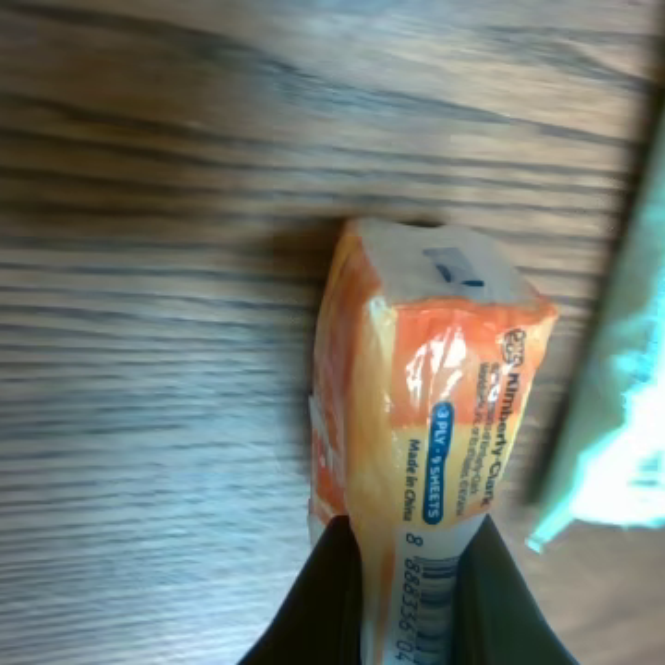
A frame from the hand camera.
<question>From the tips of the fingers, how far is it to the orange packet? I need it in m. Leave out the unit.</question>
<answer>0.046</answer>
